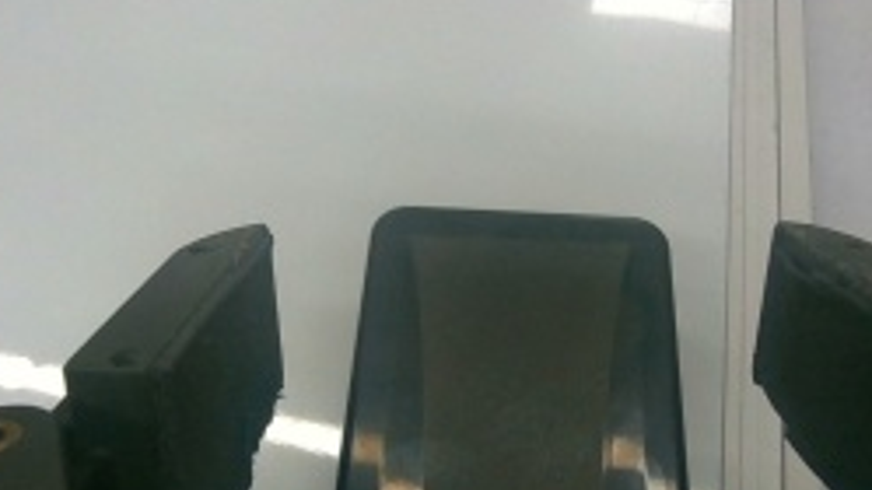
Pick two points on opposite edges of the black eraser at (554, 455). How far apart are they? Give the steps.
Real size ≈ 4.8 cm
Endpoints: (344, 455), (684, 455)
Size in pixels = 684 - 344 = 340 px
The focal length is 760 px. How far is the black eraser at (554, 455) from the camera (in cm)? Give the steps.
Depth = focal length * real size / size in pixels = 760 * 4.8 / 340 = 10.7 cm
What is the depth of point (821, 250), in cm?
9.1
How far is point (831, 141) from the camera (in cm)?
18.6
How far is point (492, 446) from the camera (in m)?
0.108
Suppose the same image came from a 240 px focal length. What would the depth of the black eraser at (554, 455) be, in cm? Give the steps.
Depth = focal length * real size / size in pixels = 240 * 4.8 / 340 = 3.4 cm
